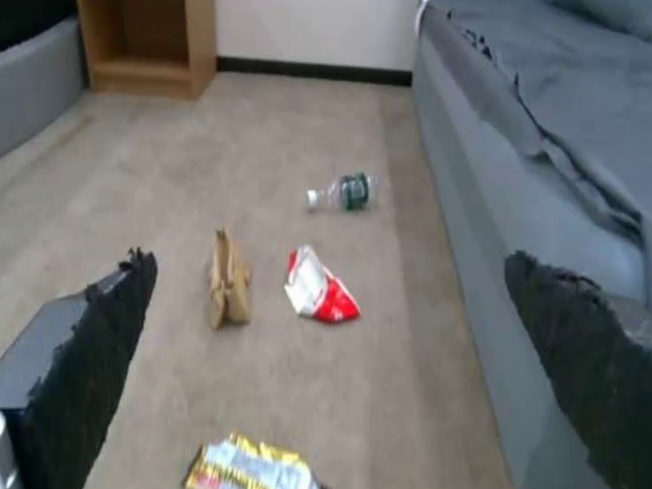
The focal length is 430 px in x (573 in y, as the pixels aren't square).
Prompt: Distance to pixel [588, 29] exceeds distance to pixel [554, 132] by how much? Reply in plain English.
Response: Estimated 49.0 cm.

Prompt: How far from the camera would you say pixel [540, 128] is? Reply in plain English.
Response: Pixel [540, 128] sits about 58.2 cm away.

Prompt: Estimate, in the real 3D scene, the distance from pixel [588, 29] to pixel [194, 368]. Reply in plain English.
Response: About 104.9 cm apart.

